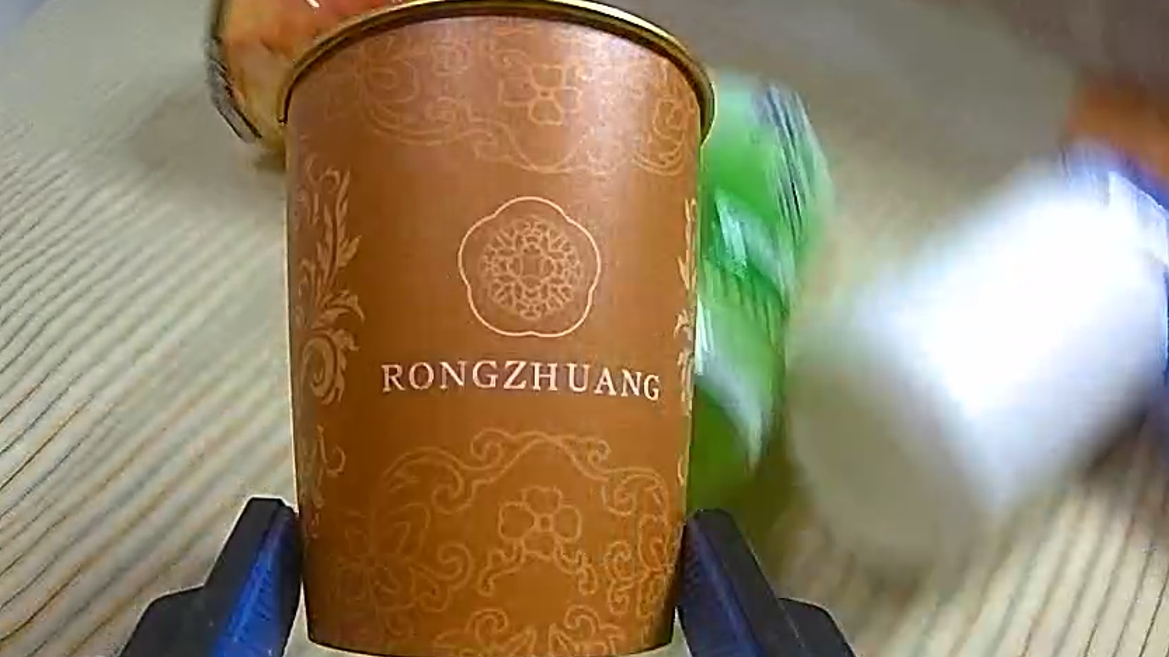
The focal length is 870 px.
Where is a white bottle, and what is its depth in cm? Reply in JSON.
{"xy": [952, 392], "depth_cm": 16.7}
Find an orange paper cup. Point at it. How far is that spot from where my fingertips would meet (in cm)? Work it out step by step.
Where the fingertips would meet: pixel (486, 528), depth ≈ 12.9 cm
Orange paper cup: pixel (491, 157), depth ≈ 9.5 cm
Ahead = object depth − fingertip depth = 9.5 − 12.9 = -3.4 cm
Right of the fingertips ≈ 0.0 cm
Down from the fingertips ≈ -5.1 cm
Total distance = √(ahead² + right² + down²) = √((-3.4)² + 0.0² + (-5.1)²) = 6.1 cm
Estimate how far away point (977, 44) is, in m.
0.292
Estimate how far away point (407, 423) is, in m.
0.095
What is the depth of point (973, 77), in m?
0.303
